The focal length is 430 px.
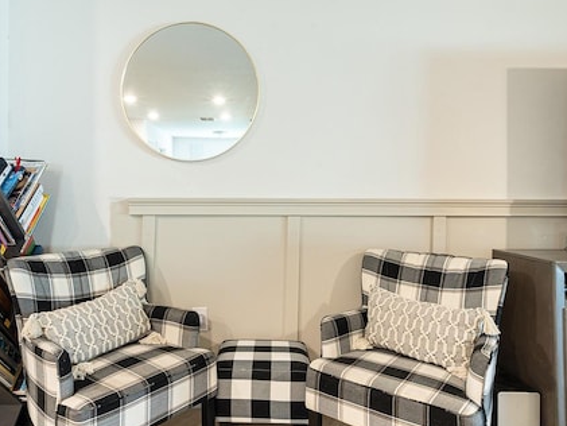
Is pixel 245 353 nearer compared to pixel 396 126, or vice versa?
pixel 245 353

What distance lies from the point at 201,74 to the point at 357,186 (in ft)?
3.42

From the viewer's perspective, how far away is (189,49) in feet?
7.57

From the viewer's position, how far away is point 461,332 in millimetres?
1721

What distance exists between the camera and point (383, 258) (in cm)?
214

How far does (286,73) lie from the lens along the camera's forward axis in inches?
92.7

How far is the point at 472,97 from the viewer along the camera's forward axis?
7.85 ft

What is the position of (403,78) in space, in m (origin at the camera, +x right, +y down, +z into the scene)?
(0.65, -0.73, 2.38)

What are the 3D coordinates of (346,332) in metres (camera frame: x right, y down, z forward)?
(0.29, 0.55, 1.95)

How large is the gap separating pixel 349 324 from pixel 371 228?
0.61m

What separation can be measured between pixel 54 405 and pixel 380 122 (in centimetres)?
200

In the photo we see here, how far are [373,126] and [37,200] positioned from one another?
1.77 metres

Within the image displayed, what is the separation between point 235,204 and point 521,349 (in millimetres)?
1573

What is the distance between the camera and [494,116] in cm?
239

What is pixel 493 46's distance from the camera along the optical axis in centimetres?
240

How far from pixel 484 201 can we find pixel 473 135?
37 centimetres

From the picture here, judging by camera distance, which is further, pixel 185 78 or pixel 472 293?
pixel 185 78

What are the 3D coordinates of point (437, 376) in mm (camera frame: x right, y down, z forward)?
(589, 631, 1647)

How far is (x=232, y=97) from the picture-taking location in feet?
7.59

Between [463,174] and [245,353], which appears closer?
[245,353]

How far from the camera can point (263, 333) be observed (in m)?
2.35
